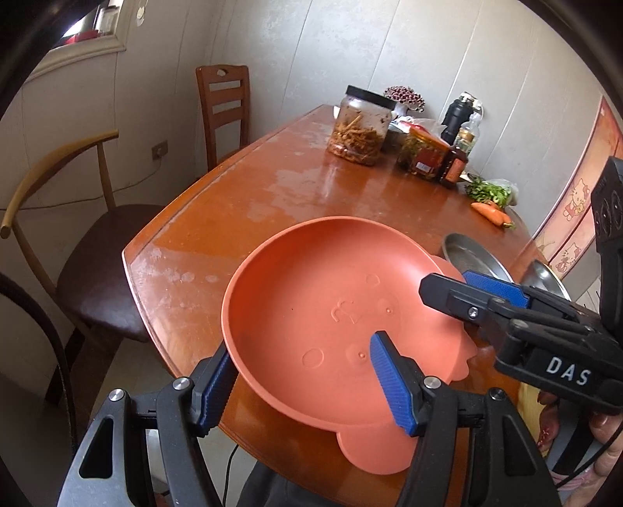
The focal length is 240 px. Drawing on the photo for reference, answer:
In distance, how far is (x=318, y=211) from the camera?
0.830 feet

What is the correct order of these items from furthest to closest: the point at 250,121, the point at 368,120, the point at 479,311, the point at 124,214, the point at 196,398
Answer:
the point at 250,121 > the point at 124,214 > the point at 368,120 > the point at 479,311 > the point at 196,398

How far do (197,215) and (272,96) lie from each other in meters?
1.180

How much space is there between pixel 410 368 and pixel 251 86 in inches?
54.95

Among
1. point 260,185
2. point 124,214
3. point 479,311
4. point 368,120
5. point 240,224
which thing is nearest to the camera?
point 479,311

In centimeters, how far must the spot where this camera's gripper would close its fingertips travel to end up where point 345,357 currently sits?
2.5

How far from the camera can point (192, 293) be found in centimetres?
15.1

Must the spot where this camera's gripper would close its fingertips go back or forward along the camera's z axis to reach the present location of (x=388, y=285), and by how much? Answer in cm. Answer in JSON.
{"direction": "forward", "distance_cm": 3.9}

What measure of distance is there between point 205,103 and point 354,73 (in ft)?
2.351

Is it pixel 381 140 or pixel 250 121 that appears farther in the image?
pixel 250 121

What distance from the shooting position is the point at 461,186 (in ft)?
1.794

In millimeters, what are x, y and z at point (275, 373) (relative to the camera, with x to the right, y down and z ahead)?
(-16, 49, 107)

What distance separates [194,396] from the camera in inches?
2.70

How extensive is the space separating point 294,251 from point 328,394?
93 millimetres

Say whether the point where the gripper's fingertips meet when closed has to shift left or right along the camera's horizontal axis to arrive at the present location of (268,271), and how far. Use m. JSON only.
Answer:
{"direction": "left", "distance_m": 0.024}

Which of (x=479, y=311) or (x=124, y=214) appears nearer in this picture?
(x=479, y=311)

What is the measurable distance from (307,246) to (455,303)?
103mm

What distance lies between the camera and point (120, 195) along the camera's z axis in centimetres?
73.7

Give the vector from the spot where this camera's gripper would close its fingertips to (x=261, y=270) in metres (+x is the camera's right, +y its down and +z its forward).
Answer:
(-0.028, -0.036, 0.009)

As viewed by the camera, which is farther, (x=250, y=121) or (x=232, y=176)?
(x=250, y=121)

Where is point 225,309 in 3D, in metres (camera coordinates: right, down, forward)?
(-0.039, 0.017, 0.107)

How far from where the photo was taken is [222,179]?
0.260 metres

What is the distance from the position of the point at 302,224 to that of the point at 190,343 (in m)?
0.107

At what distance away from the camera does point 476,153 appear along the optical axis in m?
0.980

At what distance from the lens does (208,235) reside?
0.191 metres

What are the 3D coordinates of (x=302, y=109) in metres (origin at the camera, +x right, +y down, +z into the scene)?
(-0.033, -0.850, 1.040)

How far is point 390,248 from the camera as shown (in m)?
0.180
